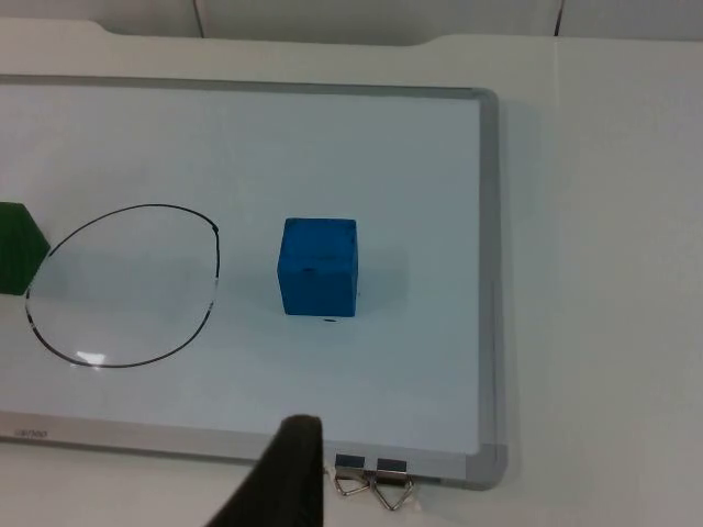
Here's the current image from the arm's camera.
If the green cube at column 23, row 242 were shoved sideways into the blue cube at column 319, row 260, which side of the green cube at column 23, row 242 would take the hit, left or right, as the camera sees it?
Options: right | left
right
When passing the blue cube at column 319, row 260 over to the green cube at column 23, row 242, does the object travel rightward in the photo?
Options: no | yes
no
